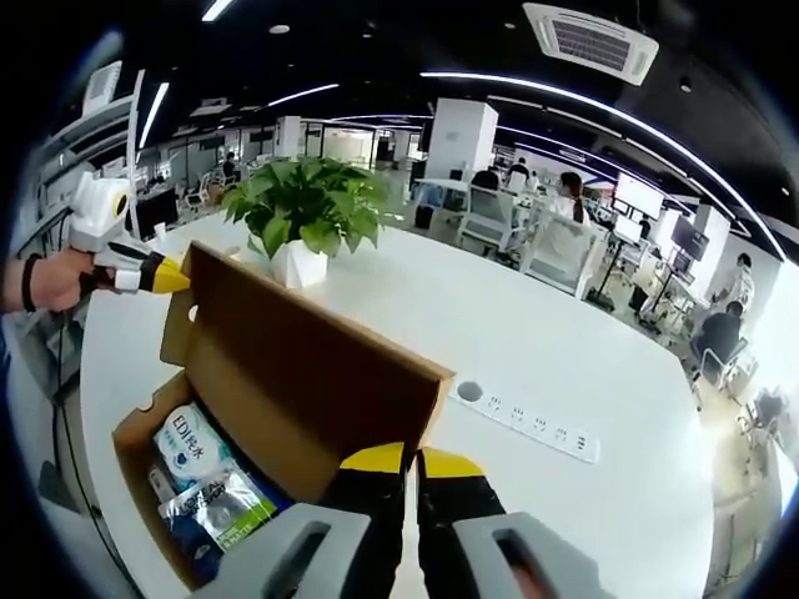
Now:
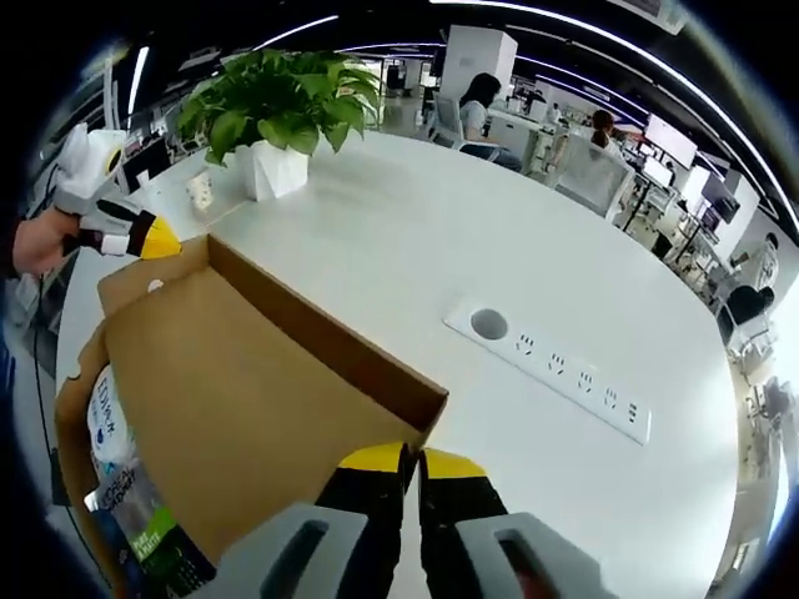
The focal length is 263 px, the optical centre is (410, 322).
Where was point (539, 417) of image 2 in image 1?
[506, 448]
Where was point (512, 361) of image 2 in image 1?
[485, 414]
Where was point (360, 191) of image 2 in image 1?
[370, 287]
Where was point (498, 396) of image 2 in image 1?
[477, 435]
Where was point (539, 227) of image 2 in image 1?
[509, 313]
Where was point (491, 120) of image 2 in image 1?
[474, 194]
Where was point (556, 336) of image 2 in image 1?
[517, 396]
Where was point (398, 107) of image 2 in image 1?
[387, 180]
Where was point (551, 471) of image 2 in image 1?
[517, 481]
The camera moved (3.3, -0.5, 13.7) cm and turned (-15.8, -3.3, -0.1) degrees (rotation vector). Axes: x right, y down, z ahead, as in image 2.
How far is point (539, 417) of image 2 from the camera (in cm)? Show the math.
In image 1: (506, 448)
Lens distortion: too large to triangulate
Estimated depth ≈ 21.4 cm
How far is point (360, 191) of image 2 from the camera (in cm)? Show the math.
In image 1: (370, 287)
Lens distortion: too large to triangulate
Estimated depth ≈ 43.9 cm
